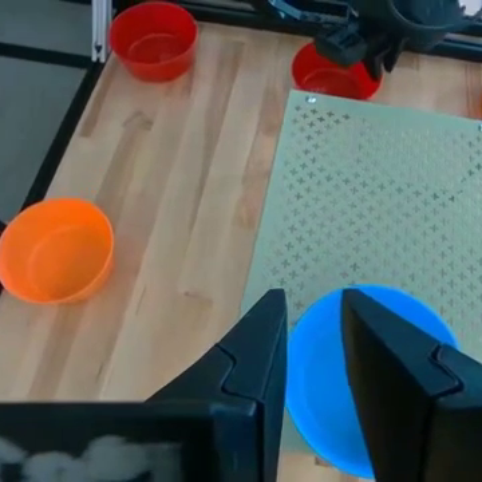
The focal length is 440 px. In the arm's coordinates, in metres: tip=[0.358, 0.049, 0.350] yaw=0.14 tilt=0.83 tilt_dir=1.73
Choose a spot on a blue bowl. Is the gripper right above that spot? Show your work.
Blue bowl: at (316, 388)
Spot straight below the gripper: (302, 399)
Error right in the picture ≈ 0.010 m
Error up in the picture ≈ 0.007 m
Picture right, in the arm's axes = (cos(yaw), sin(yaw)) = (cos(0.14), sin(0.14)) = (0.990, 0.140)
Picture up, in the arm's axes = (-sin(yaw), cos(yaw)) = (-0.140, 0.990)
Move = error right × picture right + error up × picture up = 0.010 × (0.990, 0.140) + 0.007 × (-0.140, 0.990) = (0.009, 0.008) m
Goal = tip + move = (0.358, 0.049) + (0.009, 0.008) = (0.367, 0.057) m
Distance to move = √(0.009² + 0.008²) = 0.012 m
Lined up (within 0.02 m)? 0.012 < 0.02, so yes
